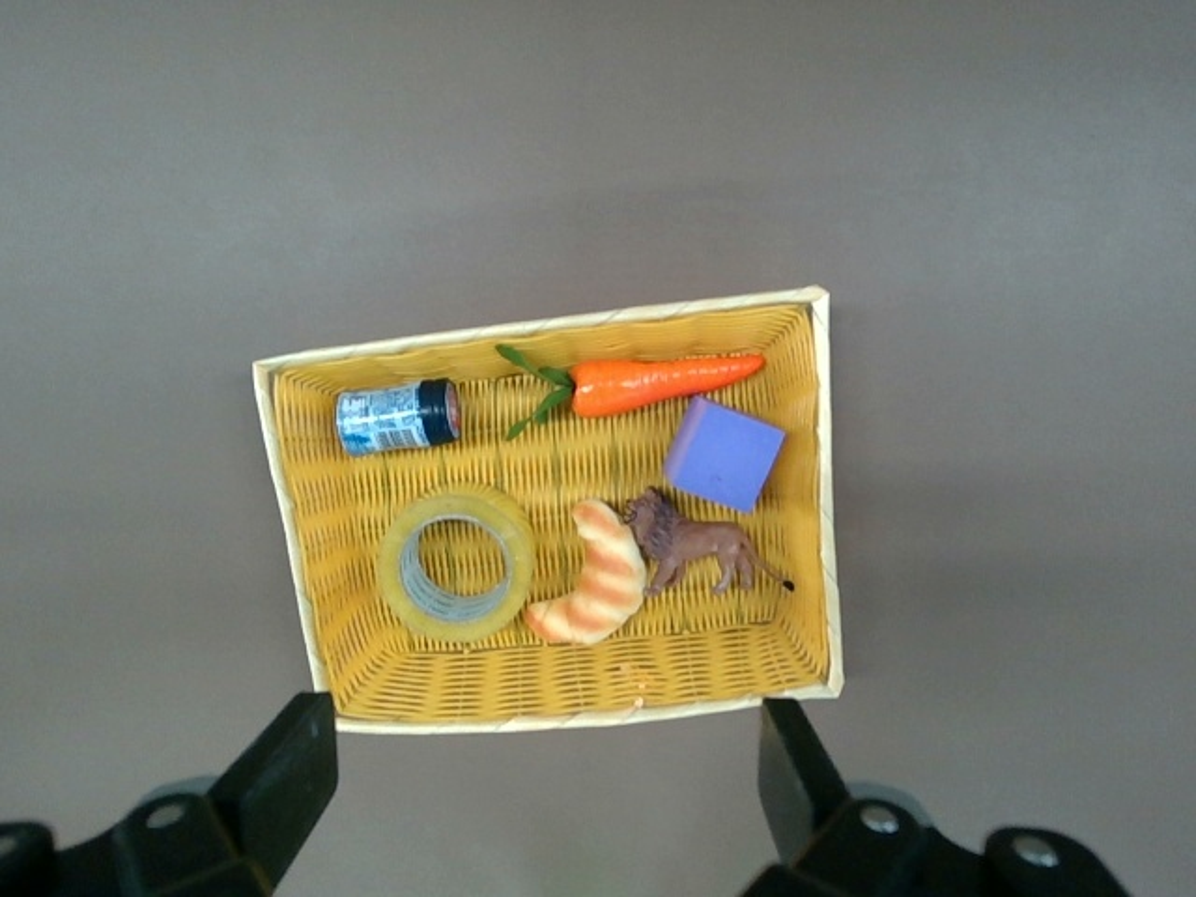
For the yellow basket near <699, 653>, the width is 384 mm.
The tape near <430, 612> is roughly 111 mm across.
